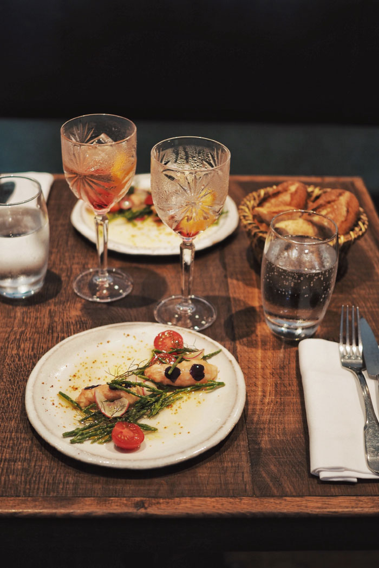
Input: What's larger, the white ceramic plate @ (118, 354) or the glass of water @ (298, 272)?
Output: my pick is the white ceramic plate
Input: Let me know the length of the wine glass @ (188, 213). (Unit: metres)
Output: Best guess, 0.196 meters.
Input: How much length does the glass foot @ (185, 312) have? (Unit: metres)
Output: 0.068 meters.
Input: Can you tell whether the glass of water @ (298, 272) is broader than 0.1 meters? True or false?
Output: false
